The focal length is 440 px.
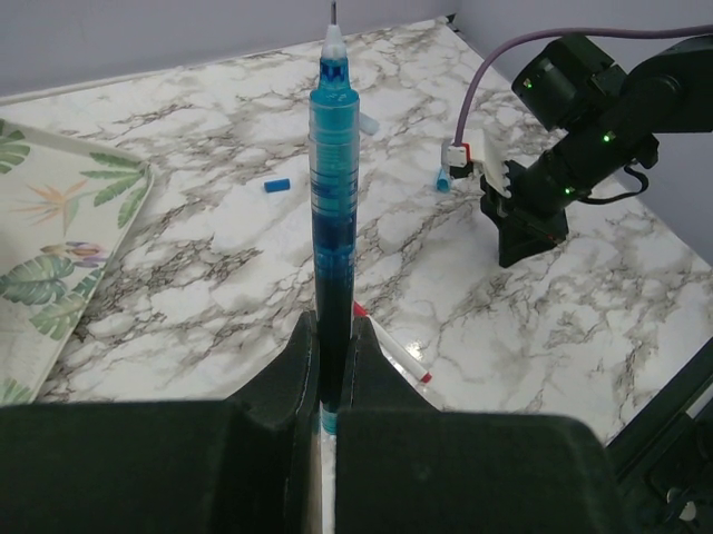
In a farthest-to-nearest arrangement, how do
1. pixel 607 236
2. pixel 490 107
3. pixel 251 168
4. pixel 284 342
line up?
pixel 490 107 → pixel 607 236 → pixel 251 168 → pixel 284 342

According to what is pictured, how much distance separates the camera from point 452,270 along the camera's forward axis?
53.2 centimetres

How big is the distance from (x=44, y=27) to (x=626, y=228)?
0.806 meters

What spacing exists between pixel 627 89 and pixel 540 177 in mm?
107

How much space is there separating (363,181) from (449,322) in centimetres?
21.8

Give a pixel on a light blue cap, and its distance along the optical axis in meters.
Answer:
[368,124], 0.633 meters

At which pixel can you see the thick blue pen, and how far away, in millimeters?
(334, 167), 82 millimeters

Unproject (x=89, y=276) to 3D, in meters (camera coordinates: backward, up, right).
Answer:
(-0.431, -0.004, -0.269)

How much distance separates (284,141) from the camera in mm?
587

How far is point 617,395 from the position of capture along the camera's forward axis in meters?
0.487

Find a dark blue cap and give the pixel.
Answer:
(275, 184)

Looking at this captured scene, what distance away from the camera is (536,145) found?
694mm

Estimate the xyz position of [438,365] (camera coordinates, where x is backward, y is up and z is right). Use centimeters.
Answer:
(-46.3, -9.9, 8.4)

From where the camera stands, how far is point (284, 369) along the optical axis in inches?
3.77

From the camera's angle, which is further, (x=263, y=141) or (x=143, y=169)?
(x=263, y=141)

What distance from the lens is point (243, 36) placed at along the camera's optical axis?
656 mm

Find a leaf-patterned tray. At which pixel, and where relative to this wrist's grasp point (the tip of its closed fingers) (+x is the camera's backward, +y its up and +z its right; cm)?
(68, 223), offset (-30.7, 7.1, -30.1)

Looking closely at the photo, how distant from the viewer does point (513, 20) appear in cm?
78.6

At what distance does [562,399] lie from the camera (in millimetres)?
471

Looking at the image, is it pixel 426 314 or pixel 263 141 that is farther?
pixel 263 141

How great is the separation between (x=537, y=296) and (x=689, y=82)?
0.918 ft
